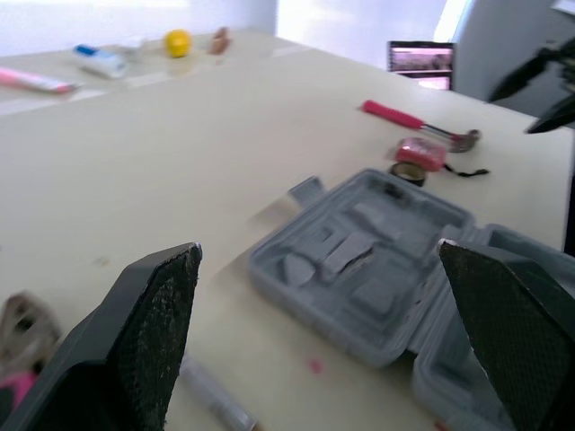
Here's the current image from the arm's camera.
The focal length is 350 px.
Need depth of point (548, 409) from the camera. Report lengths in cm. That's 6.2 cm.
Which has the lower depth value, point (10, 348) or point (429, 65)? Closer: point (10, 348)
what depth is point (386, 234) at
Report lengths in cm. 30.8 cm or so.
Camera distance of point (415, 338), in cm? The depth is 21.3 cm.
What's the depth of point (311, 245) in this frame, in cm? About 28.7 cm.
How far does point (550, 371) lie from the point of view of this shot, in cm? Roughly 6.1 cm from the viewpoint.
Not the pixel distance, the real one: how far is point (311, 245) from point (386, 234), in cm? About 7.1 cm.
